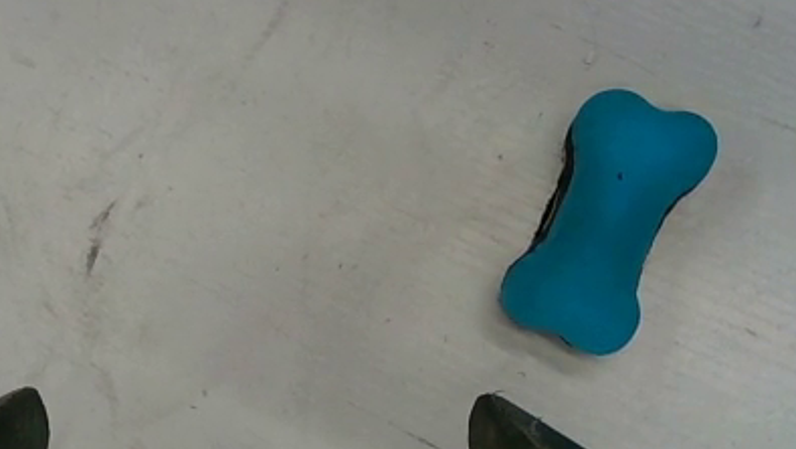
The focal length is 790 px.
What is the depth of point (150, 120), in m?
0.281
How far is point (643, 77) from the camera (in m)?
0.239
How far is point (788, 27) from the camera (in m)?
0.228
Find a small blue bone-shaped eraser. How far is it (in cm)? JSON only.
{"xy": [637, 156], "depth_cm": 21.9}
